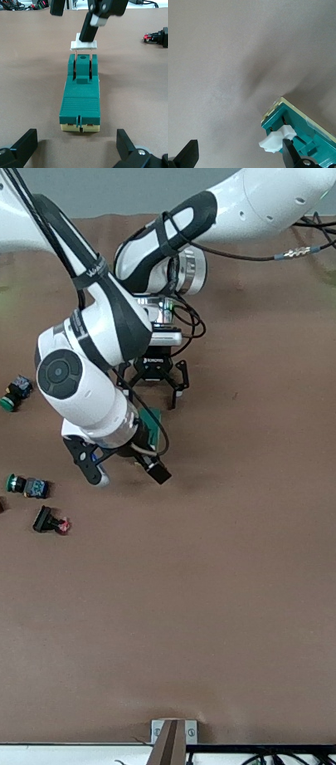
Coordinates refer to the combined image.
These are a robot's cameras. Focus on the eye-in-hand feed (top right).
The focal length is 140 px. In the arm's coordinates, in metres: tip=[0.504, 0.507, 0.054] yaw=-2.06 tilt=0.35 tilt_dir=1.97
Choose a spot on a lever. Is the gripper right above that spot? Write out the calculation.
Lever: at (275, 140)
Going straight down, the gripper lands at: (250, 116)
Gap right in the picture ≈ 0.039 m
Gap up in the picture ≈ 0.013 m (measured in the arm's xy plane; from this camera angle, the point appears below the landing spot)
Picture right, in the arm's axes = (cos(yaw), sin(yaw)) = (cos(-2.06), sin(-2.06)) = (-0.470, -0.883)
Picture up, in the arm's axes = (-sin(yaw), cos(yaw)) = (0.883, -0.470)
Move = gap right · picture right + gap up · picture up = 0.039 · (-0.470, -0.883) + 0.013 · (0.883, -0.470) = (-0.007, -0.041) m
Goal = tip + move = (0.504, 0.507) + (-0.007, -0.041) = (0.497, 0.466) m
Length of the move = √((-0.007)² + (-0.041)²) = 0.042 m
Lined up (within 0.02 m)? 0.042 ≥ 0.02, so no
